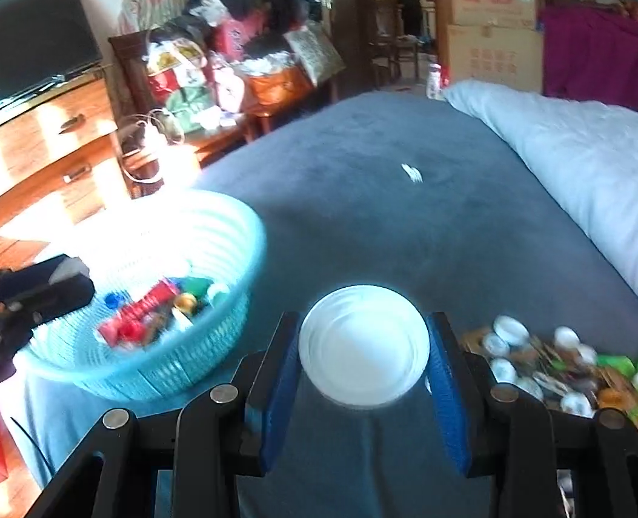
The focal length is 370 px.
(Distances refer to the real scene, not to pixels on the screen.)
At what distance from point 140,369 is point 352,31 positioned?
2.75 metres

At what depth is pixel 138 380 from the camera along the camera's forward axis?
1.022ft

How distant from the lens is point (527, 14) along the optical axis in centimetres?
113.7

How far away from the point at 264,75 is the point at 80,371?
168.5 centimetres

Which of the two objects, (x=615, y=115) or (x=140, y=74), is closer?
(x=615, y=115)

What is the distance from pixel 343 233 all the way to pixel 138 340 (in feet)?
1.16

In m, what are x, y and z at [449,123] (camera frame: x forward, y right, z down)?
(0.971, 0.371, -0.388)

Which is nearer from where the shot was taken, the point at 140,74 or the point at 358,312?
the point at 358,312

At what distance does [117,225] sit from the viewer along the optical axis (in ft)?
1.75

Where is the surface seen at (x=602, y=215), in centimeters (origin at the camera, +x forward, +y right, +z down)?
(44.8, 43.3, -5.8)

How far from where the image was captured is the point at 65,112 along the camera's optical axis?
0.92 meters

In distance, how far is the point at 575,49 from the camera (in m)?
1.04

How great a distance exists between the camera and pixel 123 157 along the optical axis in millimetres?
1290

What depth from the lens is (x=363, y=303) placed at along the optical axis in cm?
11.1

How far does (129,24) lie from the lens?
1.34m

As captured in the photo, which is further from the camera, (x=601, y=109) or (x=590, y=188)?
(x=601, y=109)

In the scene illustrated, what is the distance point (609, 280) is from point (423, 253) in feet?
0.97

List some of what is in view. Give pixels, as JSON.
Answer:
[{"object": "basket", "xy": [145, 350]}, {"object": "dresser", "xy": [19, 174]}]
